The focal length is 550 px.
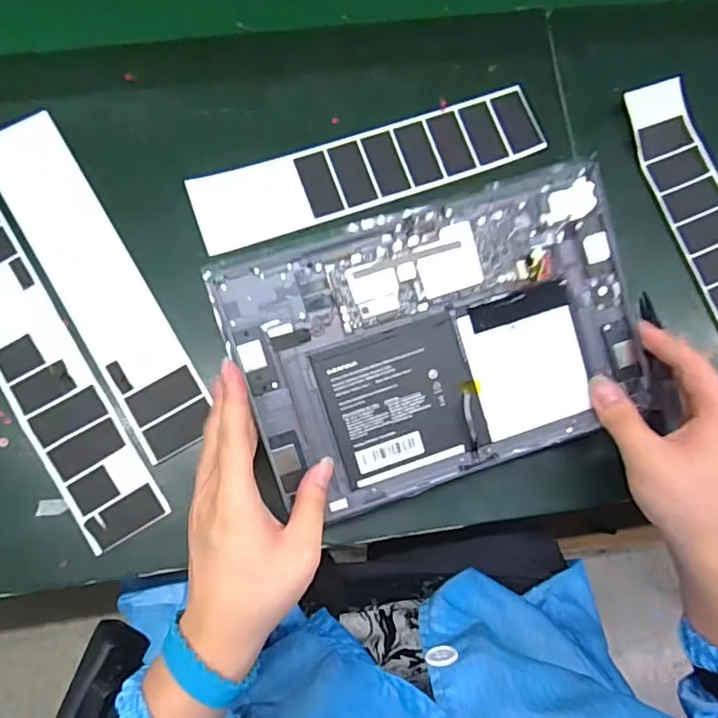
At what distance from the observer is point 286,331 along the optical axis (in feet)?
1.13

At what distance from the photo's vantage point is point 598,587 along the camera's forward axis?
1.12 m

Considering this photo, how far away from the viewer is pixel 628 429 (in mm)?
352

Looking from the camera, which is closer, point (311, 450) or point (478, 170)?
point (311, 450)

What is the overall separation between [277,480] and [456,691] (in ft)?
0.52

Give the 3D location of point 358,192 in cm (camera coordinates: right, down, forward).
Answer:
(-0.1, -12.4, 43.0)

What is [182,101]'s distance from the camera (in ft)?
1.41

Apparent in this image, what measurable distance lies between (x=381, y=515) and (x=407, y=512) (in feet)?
0.06

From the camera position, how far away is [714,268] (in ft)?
1.46

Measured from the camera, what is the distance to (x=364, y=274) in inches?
13.91

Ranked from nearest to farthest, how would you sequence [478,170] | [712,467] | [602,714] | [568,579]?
[602,714] → [712,467] → [478,170] → [568,579]

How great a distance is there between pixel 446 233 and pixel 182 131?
0.713 feet

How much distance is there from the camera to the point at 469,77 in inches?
17.99

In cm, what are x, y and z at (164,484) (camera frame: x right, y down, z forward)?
(-13.5, 8.8, 37.1)

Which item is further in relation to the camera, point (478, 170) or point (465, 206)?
point (478, 170)

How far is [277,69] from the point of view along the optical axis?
444 millimetres

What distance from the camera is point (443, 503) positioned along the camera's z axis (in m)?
0.39

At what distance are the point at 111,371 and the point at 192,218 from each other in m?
0.12

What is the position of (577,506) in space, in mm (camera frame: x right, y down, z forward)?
(153, 105, 388)

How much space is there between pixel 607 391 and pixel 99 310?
353mm

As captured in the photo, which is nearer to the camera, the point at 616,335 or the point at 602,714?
the point at 602,714

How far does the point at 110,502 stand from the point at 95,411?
0.212 feet

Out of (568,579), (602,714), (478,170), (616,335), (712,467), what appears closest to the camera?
(602,714)
